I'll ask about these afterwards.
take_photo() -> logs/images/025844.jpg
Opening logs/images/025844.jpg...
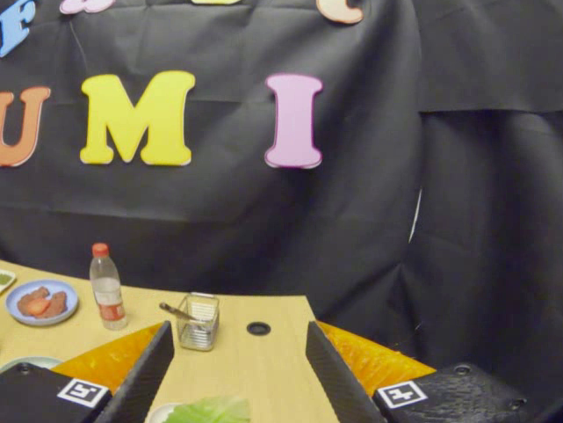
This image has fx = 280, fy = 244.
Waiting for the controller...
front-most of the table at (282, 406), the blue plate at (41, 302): the table
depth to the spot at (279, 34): 69 cm
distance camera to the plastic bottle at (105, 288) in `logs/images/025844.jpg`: 46 cm
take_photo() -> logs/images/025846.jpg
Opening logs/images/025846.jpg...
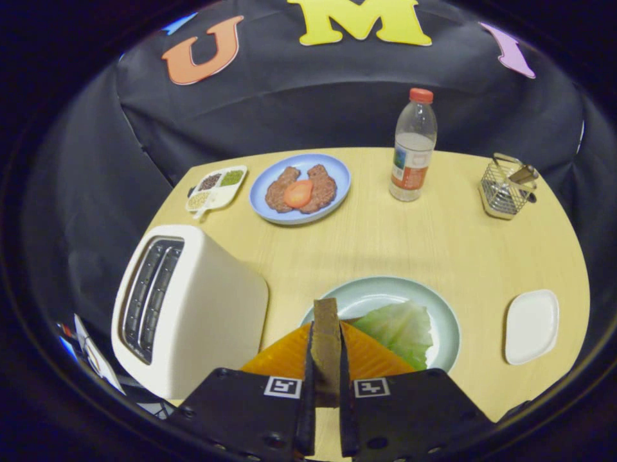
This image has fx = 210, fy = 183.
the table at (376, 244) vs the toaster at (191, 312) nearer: the toaster
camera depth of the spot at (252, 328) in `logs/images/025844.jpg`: 60 cm
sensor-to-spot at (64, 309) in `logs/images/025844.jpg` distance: 49 cm
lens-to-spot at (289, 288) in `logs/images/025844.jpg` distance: 91 cm
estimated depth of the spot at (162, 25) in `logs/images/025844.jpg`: 62 cm
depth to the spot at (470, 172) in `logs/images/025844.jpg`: 62 cm
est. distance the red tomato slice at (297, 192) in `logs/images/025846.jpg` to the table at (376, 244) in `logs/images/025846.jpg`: 18 cm
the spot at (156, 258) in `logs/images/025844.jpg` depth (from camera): 80 cm
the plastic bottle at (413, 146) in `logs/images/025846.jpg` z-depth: 25 cm
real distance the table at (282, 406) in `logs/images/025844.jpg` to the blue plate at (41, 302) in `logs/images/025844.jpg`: 60 cm
